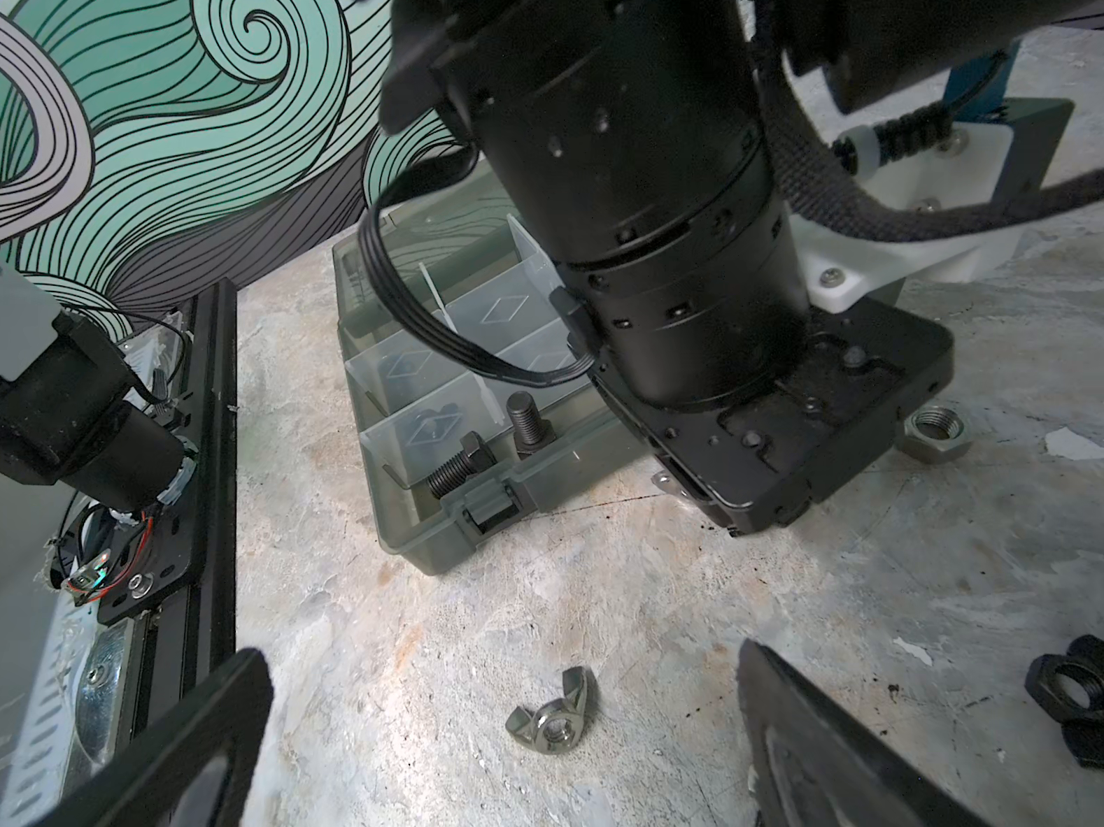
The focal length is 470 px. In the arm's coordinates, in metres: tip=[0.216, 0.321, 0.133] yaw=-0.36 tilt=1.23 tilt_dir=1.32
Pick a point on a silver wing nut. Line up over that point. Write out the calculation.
Silver wing nut: at (553, 721)
Going straight down, the gripper lands at: (589, 766)
Error right in the image ≈ -0.012 m
Error up in the image ≈ 0.014 m
Image right, in the arm's axes = (cos(yaw), sin(yaw)) = (cos(-0.36), sin(-0.36)) = (0.936, -0.352)
Image up, in the arm's axes = (-sin(yaw), cos(yaw)) = (0.352, 0.936)
Move = error right × image right + error up × image up = -0.012 × (0.936, -0.352) + 0.014 × (0.352, 0.936) = (-0.006, 0.017) m
Goal = tip + move = (0.216, 0.321) + (-0.006, 0.017) = (0.210, 0.338) m
Length of the move = √((-0.006)² + 0.017²) = 0.018 m
Lined up already (within 0.02 m)? 0.018 < 0.02, so yes
